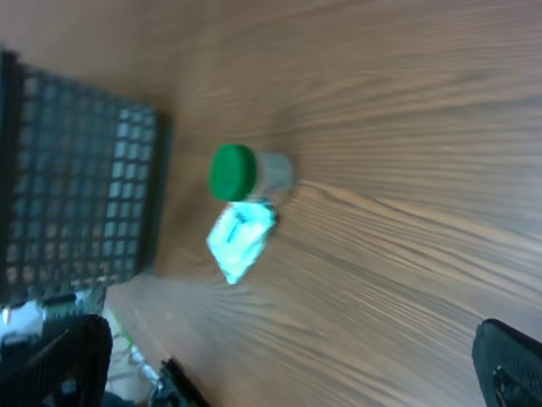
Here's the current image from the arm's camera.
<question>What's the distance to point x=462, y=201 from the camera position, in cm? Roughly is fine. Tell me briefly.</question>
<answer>29 cm.</answer>
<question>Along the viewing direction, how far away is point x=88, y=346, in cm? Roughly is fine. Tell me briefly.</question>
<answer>Roughly 9 cm from the viewpoint.</answer>
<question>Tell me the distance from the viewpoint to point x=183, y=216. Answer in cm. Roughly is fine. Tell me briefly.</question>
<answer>The depth is 68 cm.</answer>
